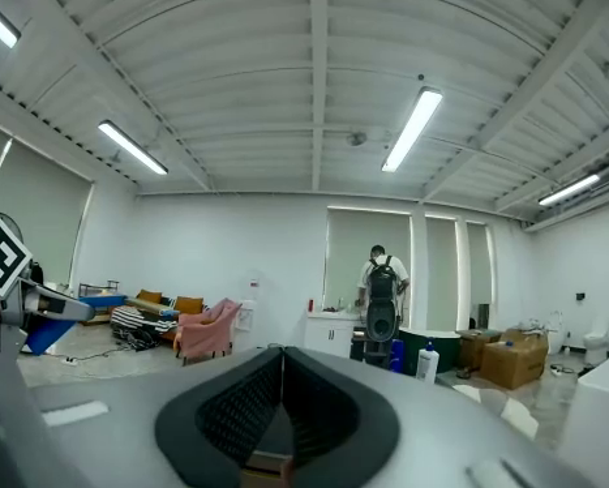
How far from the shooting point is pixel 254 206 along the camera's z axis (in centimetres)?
294.2

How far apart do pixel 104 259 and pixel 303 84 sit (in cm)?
368.4

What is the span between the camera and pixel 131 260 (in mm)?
2667

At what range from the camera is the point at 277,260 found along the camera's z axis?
9.072ft

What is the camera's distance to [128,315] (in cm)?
200.8

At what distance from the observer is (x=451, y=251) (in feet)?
9.51

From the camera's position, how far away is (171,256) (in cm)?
272.3

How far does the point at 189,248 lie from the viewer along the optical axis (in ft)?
9.07

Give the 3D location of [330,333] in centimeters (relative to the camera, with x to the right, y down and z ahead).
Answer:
(31.8, 104.8, 218.9)

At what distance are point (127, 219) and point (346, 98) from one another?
379.2 centimetres

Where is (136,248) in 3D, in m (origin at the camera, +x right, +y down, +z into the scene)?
(-2.891, 0.058, 2.718)

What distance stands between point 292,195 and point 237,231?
1009 millimetres

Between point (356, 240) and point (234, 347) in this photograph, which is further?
point (356, 240)

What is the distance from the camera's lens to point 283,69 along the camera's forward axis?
1.22m

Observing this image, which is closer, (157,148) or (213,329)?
(213,329)

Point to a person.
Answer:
(382, 303)

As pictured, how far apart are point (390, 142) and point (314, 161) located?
86.9cm

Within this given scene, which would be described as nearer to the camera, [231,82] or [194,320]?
[231,82]
